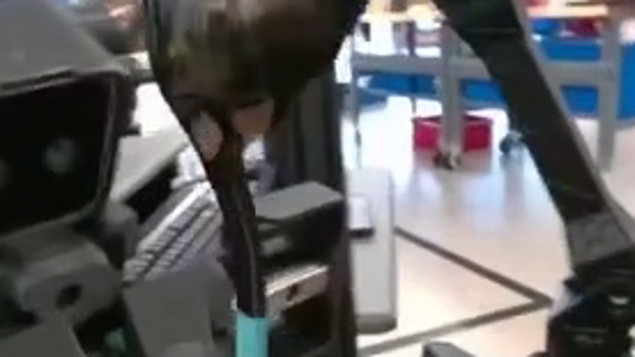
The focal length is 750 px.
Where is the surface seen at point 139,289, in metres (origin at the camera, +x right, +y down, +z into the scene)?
(-0.044, 0.027, 0.177)

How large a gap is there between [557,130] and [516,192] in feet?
10.636

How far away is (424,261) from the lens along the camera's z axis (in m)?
2.938

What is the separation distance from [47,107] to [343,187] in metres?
0.304

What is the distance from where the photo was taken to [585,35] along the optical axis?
309.3 cm

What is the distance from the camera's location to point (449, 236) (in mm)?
3178

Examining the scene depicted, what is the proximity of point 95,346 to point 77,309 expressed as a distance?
11 millimetres

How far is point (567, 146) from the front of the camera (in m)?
0.582

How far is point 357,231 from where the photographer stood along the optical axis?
875mm

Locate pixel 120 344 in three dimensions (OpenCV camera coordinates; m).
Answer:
(-0.047, 0.039, 0.172)

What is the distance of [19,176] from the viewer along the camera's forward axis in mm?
159

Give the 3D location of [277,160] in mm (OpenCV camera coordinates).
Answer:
(-25, -10, 439)

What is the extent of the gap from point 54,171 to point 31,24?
0.110ft

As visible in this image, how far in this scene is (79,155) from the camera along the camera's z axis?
16.7cm

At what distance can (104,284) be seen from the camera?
6.68 inches

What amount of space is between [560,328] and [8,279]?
1.658 feet

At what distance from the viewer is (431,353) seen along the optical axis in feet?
0.340
